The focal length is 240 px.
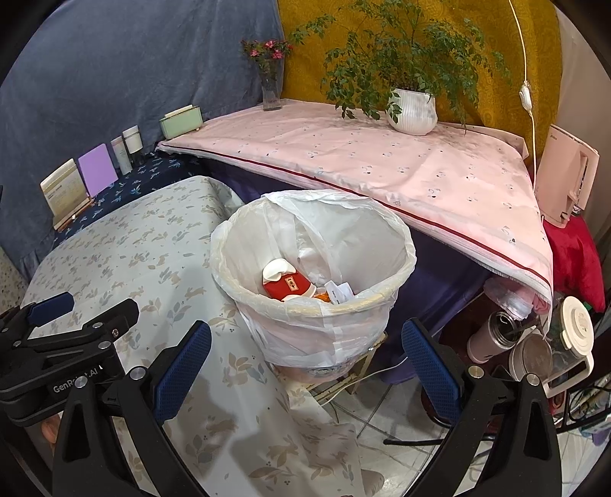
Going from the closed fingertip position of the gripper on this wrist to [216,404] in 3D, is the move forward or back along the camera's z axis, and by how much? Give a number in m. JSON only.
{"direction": "forward", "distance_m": 0.038}

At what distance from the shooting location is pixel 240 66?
91.6 centimetres

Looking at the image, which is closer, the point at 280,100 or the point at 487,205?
the point at 487,205

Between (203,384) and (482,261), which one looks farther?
(482,261)

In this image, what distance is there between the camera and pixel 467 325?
472mm

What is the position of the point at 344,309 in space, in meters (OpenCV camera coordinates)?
(0.032, 0.045, 0.201)

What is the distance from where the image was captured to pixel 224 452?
5.32 inches

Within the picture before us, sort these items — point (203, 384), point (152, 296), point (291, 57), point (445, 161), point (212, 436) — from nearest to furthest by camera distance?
point (212, 436), point (203, 384), point (152, 296), point (445, 161), point (291, 57)

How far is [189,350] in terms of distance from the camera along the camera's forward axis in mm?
84

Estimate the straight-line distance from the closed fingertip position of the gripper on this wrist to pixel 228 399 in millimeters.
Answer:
119

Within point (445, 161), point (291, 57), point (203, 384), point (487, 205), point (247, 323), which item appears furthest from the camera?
point (291, 57)

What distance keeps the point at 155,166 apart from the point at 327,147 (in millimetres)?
771

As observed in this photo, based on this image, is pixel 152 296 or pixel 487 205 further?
pixel 487 205

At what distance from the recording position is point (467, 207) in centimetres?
29.2

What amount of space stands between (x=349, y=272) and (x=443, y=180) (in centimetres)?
24.7

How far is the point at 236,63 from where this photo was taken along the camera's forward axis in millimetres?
890

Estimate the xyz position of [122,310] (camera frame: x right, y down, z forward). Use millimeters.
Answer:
(-120, 35, 116)

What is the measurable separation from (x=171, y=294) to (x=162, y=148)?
90.8 cm

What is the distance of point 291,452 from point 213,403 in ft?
0.26

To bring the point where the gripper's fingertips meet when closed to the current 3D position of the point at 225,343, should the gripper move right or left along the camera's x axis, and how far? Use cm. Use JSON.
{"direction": "left", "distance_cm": 8.1}

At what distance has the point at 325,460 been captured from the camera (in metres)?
0.18

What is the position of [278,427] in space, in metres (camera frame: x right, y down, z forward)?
(-0.024, 0.141, 0.159)

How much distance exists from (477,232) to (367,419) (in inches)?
31.22

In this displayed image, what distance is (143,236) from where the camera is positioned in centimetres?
36.6

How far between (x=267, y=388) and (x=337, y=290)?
0.24 m

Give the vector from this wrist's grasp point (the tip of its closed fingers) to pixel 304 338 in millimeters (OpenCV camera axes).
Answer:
(-4, 48, 107)

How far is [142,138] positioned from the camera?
83.6cm
